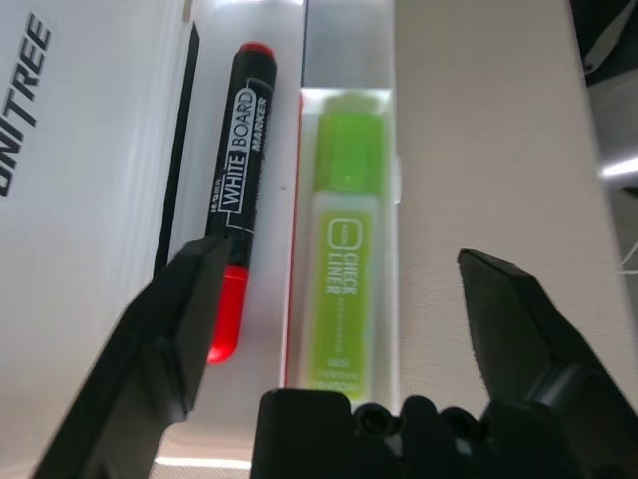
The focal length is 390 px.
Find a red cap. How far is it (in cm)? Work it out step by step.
Pixel: (229, 314)
Opposite edges: (220, 362), (238, 266)
Size in the image = sqrt((238 - 220)^2 + (362 - 266)^2) = 98 px
Physical size: about 3.3 cm
Distance from the camera = focal length * physical size / size in the image = 390 * 3.3 / 98 = 13.1 cm
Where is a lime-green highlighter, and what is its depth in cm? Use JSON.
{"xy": [344, 259], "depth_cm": 13.7}
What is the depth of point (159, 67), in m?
0.15
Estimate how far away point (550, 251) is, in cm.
14.6
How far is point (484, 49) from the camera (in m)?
0.18
